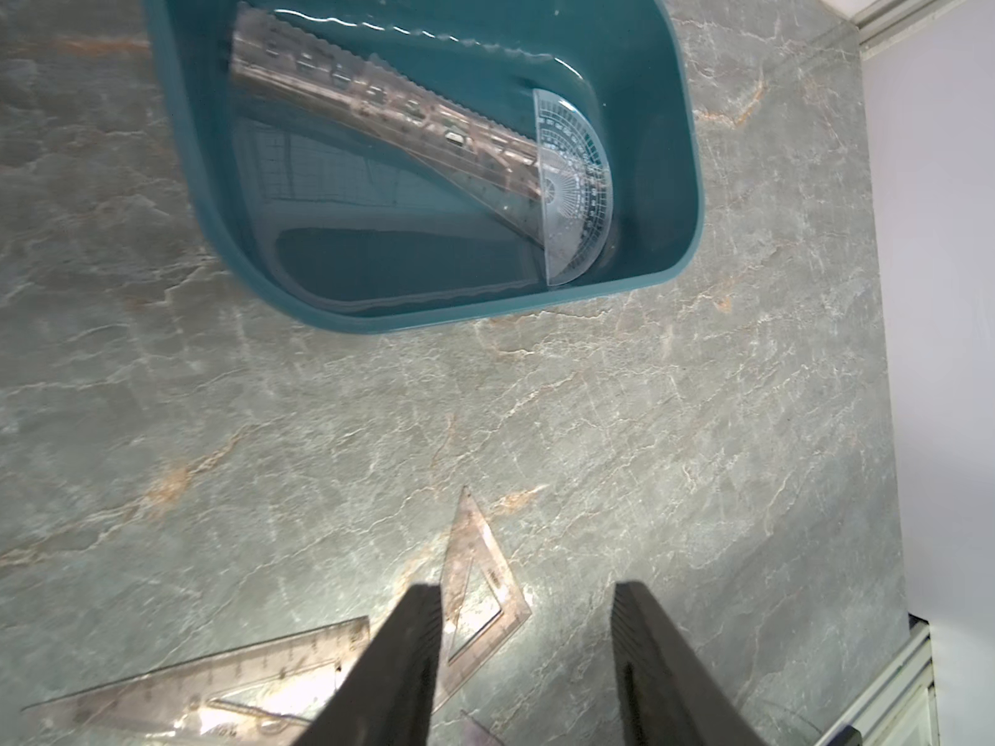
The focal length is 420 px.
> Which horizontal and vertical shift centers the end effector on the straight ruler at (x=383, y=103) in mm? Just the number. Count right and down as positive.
[-67, -104]
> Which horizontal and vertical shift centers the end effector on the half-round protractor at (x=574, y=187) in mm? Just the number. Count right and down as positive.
[36, -63]
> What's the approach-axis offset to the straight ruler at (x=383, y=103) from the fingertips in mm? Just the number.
178
